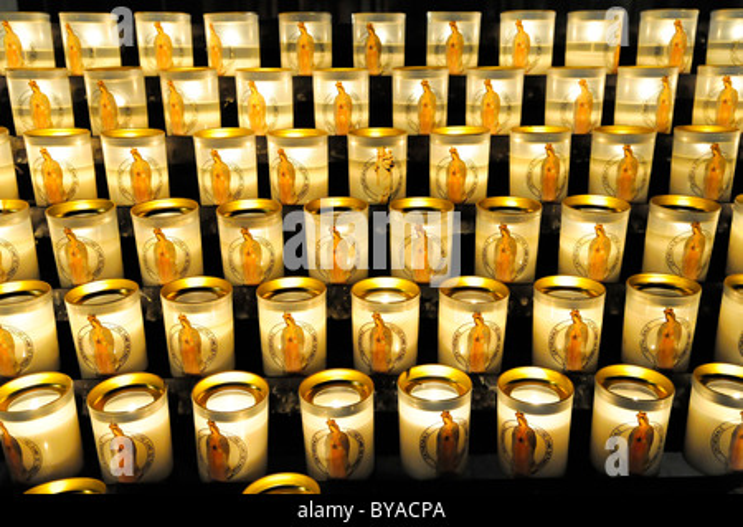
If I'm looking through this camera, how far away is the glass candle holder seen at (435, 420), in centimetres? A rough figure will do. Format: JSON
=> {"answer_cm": 82}
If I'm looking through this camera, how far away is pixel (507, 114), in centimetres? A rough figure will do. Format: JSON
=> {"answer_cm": 103}
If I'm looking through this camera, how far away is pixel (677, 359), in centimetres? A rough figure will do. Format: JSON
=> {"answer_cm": 89}
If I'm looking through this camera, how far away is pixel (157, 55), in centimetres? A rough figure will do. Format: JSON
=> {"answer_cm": 107}
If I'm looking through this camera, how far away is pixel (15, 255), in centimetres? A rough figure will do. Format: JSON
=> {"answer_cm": 93}
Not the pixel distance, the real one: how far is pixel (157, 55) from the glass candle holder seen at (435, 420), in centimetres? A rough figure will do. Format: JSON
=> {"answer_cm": 47}
